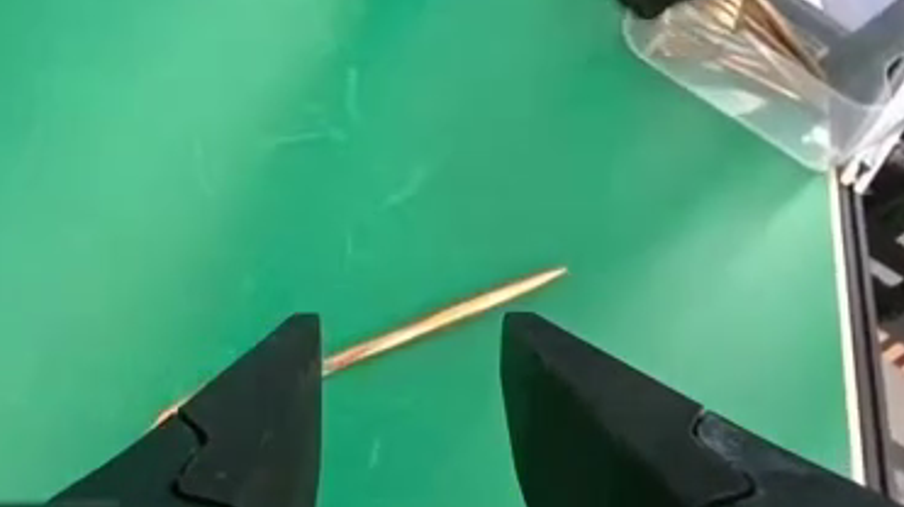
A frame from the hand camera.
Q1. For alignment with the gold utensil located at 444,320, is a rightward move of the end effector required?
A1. Yes.

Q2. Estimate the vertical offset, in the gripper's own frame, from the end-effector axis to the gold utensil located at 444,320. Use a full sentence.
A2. For the arm to point straight at the gold utensil located at 444,320, its up/down shift in the tool frame is 10.8 centimetres down.

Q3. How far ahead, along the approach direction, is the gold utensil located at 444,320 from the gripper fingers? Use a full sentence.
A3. The approach-axis offset between the TCP and the gold utensil located at 444,320 is 21.6 centimetres.

